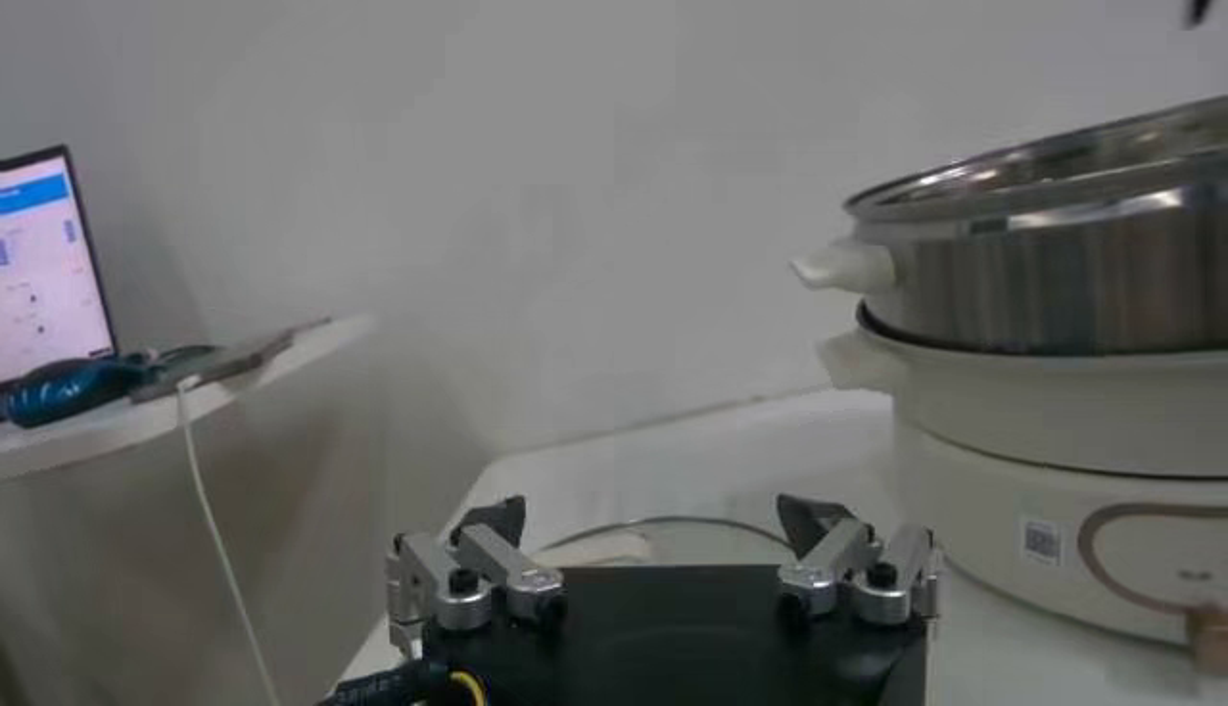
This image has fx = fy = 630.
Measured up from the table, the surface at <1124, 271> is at 17.9 cm.
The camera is 25.1 cm above the table.
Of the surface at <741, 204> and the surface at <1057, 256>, the surface at <1057, 256> is lower.
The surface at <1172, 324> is 15.7 cm above the table.
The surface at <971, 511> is 5.3 cm above the table.
